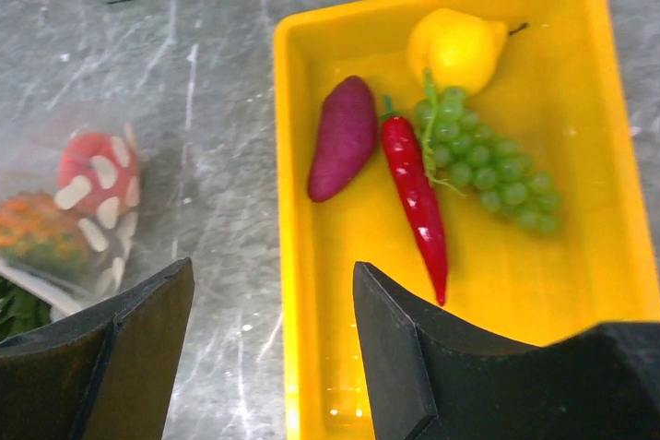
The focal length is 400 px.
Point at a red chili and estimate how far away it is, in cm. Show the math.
Pixel: (399, 138)
Edges: (403, 206), (435, 195)
Size in pixels = sqrt((435 - 403)^2 + (206 - 195)^2) = 34 px
Actual size: about 2.7 cm
Distance from the camera = focal length * actual size / size in pixels = 400 * 2.7 / 34 = 31.8 cm
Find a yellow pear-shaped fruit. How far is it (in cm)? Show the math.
Pixel: (455, 41)
Edges: (410, 40), (496, 62)
Size in pixels = sqrt((496 - 410)^2 + (62 - 40)^2) = 89 px
Actual size: about 6.9 cm
Distance from the camera = focal length * actual size / size in pixels = 400 * 6.9 / 89 = 31.0 cm
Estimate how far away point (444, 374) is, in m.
0.064
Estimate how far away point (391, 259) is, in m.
0.352
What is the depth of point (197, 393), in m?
0.381
